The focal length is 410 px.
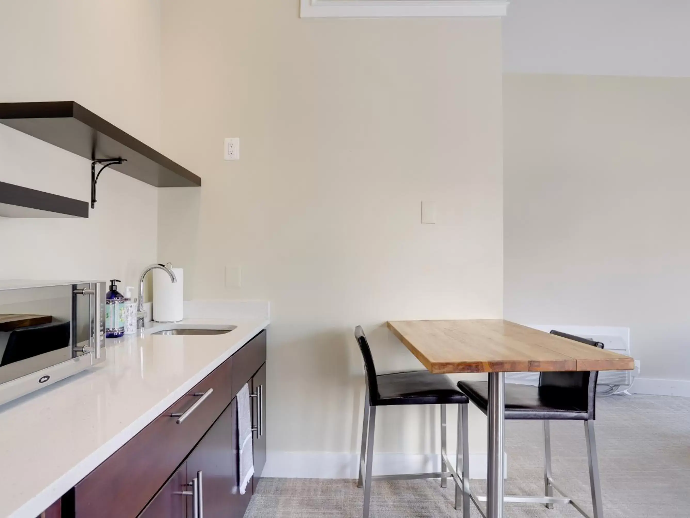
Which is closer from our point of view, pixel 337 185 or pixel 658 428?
pixel 337 185

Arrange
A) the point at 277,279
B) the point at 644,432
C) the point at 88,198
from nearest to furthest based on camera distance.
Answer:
the point at 88,198 < the point at 277,279 < the point at 644,432

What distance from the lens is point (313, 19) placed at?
220cm

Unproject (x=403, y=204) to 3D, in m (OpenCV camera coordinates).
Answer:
(0.31, -0.29, 2.21)

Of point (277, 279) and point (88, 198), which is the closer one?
point (88, 198)

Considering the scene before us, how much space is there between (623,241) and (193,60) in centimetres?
370

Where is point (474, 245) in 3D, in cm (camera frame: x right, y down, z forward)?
(69, -7, 222)

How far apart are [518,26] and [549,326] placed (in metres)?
2.45

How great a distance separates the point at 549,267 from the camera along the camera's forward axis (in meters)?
3.71

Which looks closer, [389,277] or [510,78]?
[389,277]

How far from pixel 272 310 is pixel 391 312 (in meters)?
0.64

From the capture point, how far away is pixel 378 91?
7.28ft

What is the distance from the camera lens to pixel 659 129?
3.67m

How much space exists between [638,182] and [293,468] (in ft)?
12.0

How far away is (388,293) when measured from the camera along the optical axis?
2.20m

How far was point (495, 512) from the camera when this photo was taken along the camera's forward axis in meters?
1.43

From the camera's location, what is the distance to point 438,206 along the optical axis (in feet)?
7.27

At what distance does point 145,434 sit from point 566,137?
3.98 m

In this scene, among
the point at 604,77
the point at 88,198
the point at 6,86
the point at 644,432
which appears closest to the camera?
the point at 6,86

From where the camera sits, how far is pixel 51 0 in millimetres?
1315

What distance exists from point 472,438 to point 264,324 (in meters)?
1.26

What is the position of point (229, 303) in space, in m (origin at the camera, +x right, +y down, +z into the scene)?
(-0.62, 0.24, 2.16)

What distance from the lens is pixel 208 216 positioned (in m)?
2.19
